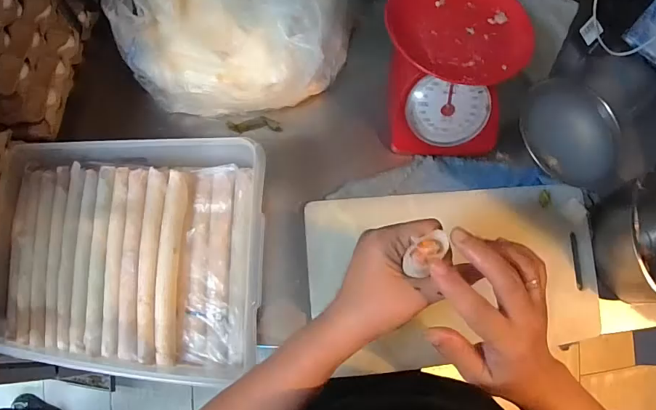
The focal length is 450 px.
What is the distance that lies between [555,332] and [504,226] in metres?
0.16

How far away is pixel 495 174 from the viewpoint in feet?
1.83

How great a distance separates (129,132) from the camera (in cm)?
63.1

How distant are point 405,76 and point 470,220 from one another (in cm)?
19.3

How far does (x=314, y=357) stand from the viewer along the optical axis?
12.52 inches

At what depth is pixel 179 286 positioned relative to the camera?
472 millimetres

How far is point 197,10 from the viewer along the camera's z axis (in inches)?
20.79

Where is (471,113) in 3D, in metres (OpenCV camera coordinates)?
(0.180, -0.117, 0.536)

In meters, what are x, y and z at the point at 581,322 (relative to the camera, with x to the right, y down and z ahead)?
(0.325, 0.154, 0.497)

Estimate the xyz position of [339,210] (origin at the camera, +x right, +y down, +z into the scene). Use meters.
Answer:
(0.013, 0.007, 0.533)

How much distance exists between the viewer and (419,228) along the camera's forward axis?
31.7 centimetres

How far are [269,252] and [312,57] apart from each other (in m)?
0.25

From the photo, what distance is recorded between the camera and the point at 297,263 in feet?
1.83

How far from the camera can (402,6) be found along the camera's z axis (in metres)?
0.45

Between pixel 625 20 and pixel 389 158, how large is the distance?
461 millimetres

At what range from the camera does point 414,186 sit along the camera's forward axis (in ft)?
1.82

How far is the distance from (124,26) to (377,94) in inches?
14.13
